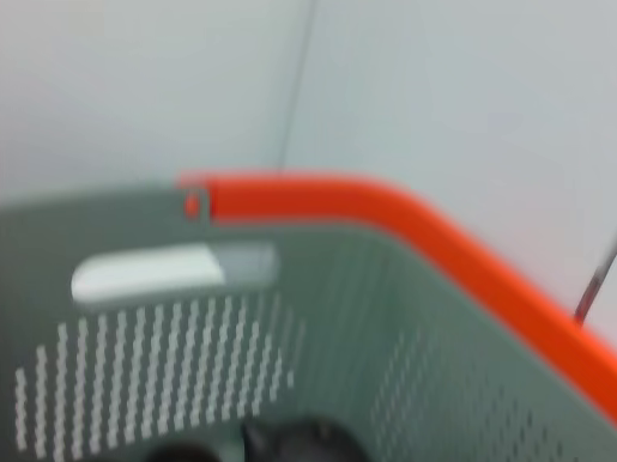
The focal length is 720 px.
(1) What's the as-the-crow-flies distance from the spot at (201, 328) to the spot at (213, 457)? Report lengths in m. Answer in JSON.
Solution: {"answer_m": 0.081}
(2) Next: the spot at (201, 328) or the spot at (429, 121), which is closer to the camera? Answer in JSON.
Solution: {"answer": "spot at (201, 328)"}
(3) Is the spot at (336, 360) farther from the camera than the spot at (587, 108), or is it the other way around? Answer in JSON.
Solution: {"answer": "spot at (336, 360)"}
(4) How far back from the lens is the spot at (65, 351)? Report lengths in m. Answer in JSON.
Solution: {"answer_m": 0.374}
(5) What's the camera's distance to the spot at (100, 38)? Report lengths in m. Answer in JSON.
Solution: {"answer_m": 0.653}
